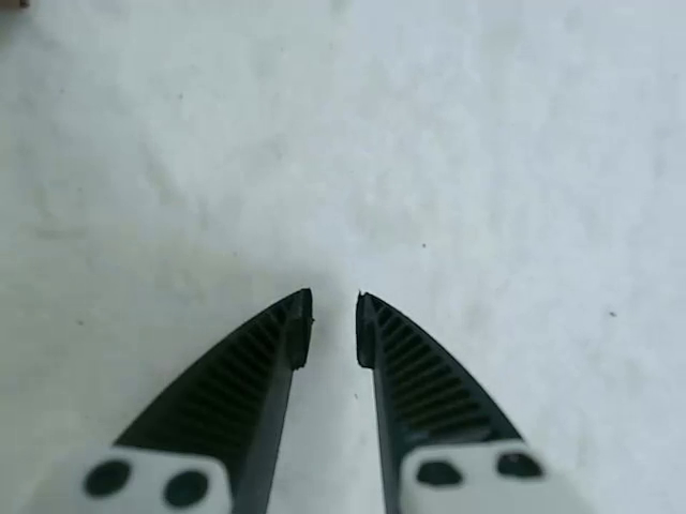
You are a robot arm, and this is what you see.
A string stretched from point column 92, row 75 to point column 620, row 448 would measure 201 mm.
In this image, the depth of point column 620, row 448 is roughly 158 mm.
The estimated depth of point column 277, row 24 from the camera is 152 mm.
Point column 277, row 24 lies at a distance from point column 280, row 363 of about 105 mm.
